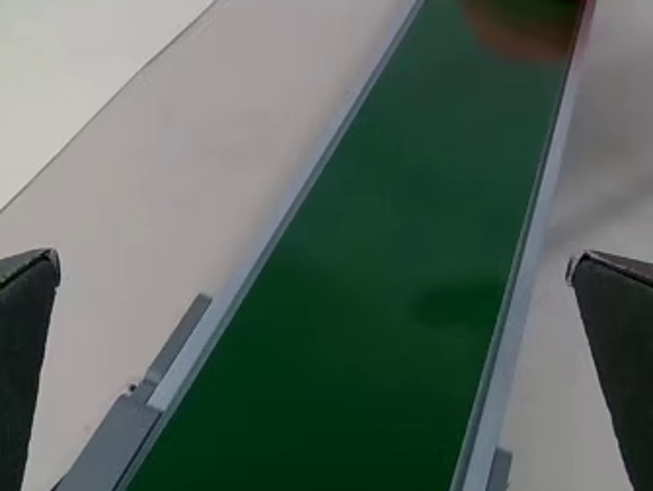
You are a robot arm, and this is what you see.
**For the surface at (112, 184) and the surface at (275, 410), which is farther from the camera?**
The surface at (112, 184)

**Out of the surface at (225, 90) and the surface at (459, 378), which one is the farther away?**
The surface at (225, 90)

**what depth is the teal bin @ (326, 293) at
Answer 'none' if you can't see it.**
none

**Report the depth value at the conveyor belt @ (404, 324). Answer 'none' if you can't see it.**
24.3 cm

